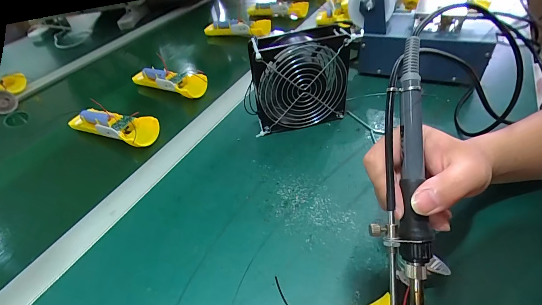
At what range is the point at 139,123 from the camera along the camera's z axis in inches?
16.98

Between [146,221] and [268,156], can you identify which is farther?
[268,156]

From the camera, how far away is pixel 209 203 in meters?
0.331

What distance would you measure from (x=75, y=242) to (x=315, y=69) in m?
0.328

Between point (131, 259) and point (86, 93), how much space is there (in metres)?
0.891

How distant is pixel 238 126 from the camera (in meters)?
0.426

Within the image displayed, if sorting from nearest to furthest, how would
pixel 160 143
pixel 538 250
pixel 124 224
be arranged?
1. pixel 538 250
2. pixel 124 224
3. pixel 160 143

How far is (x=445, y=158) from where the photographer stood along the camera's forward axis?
0.667ft

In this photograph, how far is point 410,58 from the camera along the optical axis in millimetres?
197

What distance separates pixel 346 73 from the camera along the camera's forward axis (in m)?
0.360

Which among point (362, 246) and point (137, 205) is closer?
point (362, 246)

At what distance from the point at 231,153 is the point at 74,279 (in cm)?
21.2

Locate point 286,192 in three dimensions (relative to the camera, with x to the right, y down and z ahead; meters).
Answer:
(0.017, 0.045, 0.332)

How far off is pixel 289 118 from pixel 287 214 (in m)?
0.141

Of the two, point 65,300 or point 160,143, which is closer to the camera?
point 65,300

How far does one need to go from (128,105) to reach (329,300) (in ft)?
3.328

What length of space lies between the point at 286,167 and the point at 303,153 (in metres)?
0.034

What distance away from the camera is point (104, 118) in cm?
43.5

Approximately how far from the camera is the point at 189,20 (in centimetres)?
107.5

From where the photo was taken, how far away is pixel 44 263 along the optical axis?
291 millimetres

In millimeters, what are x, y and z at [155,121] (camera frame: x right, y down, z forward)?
(-170, -46, 424)

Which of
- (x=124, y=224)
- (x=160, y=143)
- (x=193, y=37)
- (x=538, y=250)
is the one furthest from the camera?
(x=193, y=37)

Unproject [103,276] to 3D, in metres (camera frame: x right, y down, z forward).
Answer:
(-0.161, 0.119, 0.276)
